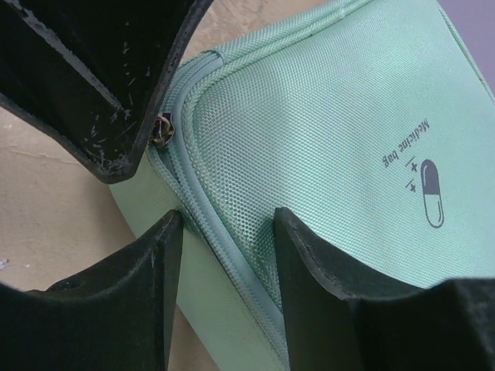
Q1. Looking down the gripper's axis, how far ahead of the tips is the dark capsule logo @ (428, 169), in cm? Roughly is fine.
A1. Roughly 5 centimeters ahead of the tips.

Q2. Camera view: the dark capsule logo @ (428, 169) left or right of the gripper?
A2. Right.

